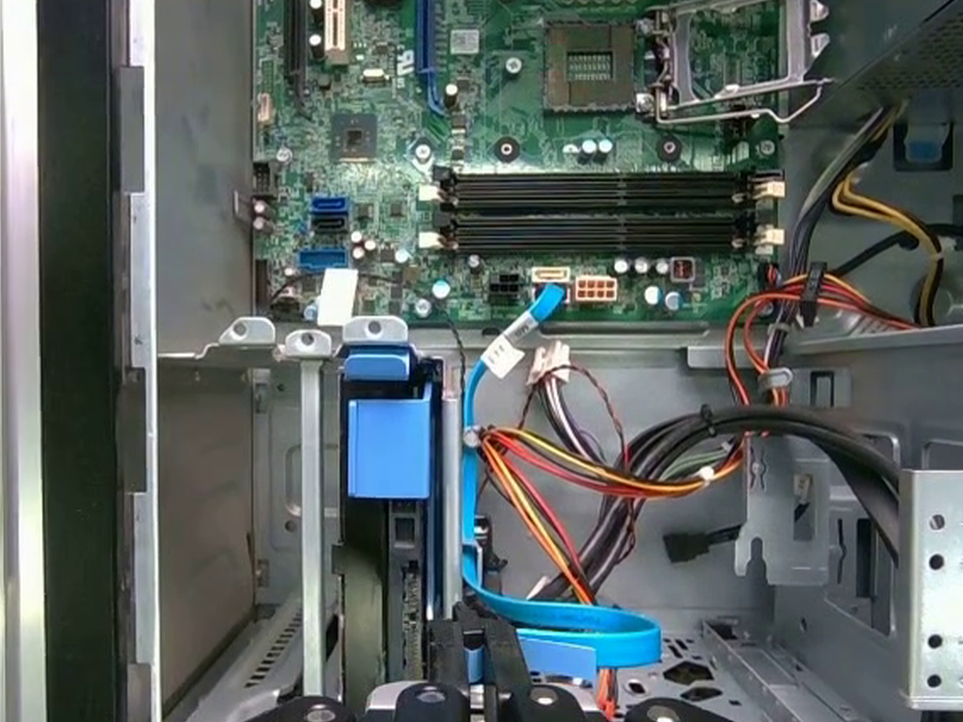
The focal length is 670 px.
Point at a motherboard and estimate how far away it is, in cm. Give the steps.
Location: (466, 141)
Endpoints: (255, 152), (780, 152)
Size in the image = 780 - 255 = 525 px
Real size ≈ 24.4 cm
Distance from the camera = focal length · real size / size in the image = 670 · 24.4 / 525 = 31.1 cm
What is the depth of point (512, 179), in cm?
30.9
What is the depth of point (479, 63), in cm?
31.2
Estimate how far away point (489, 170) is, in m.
0.313
